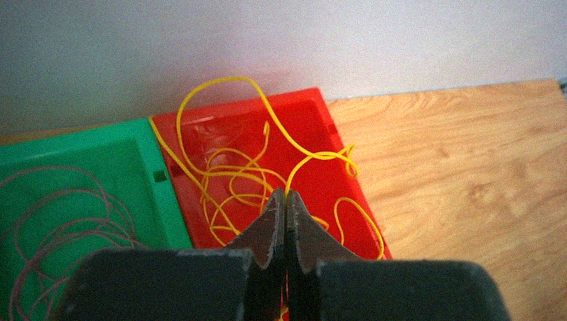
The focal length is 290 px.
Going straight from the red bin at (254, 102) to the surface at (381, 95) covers 8.5 in.
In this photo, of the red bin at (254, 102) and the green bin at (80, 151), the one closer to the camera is the green bin.
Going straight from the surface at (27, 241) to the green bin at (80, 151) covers 3.5 in.
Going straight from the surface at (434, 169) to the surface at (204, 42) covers 12.2 in.
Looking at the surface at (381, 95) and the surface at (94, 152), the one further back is the surface at (381, 95).
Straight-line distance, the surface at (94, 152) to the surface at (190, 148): 2.5 in.
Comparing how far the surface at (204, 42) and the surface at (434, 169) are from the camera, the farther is the surface at (434, 169).
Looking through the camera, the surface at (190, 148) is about 8.2 in away.
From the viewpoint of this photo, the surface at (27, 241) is 7.2 in away.
